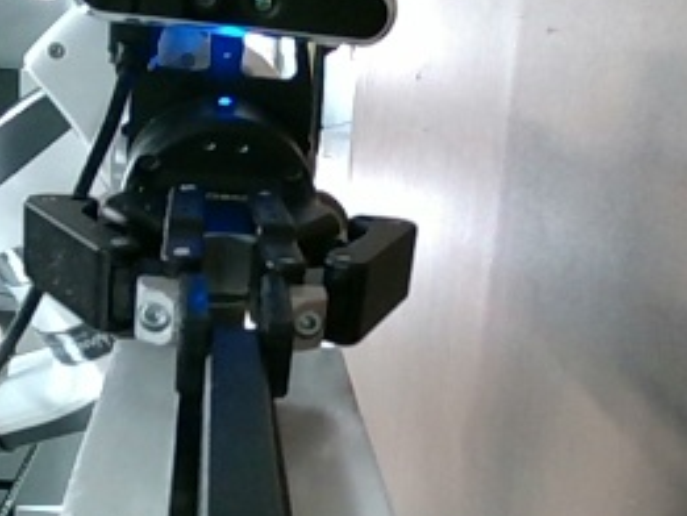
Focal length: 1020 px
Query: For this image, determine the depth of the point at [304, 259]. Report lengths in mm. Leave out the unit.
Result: 289
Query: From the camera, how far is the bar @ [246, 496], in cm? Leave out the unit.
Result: 18
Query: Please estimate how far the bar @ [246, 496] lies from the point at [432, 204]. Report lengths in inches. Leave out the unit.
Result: 25
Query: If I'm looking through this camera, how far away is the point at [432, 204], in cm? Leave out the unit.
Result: 81
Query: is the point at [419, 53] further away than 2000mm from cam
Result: nope
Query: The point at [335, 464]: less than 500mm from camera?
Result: yep
